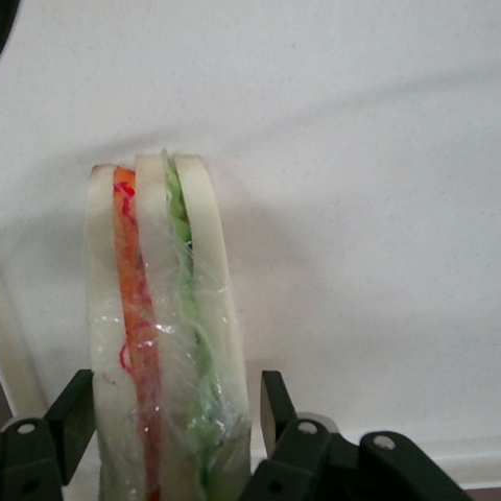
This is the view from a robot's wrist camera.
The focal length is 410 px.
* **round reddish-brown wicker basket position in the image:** no round reddish-brown wicker basket in view
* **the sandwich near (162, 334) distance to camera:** 12.7cm
